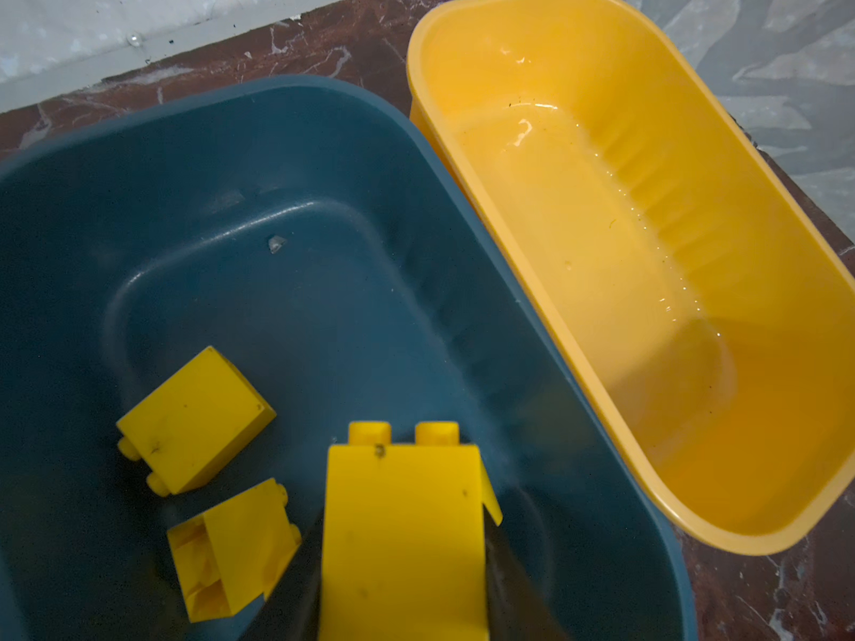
Q: How far left/right, up/down and in/out from the fingertips is the yellow brick at (402, 489)?
A: 0.0 centimeters to the right; 2.5 centimeters up; 0.9 centimeters back.
Q: Should the end effector go left or right so it's aligned with the teal tub at (58, 223)?
A: Left.
Q: tell me up or down in the wrist image to point at the teal tub at (58, 223)
A: Up.
Q: How deep is the teal tub at (58, 223) relative to the fingertips, in the gripper's pointing direction?
A: 6.8 centimeters.
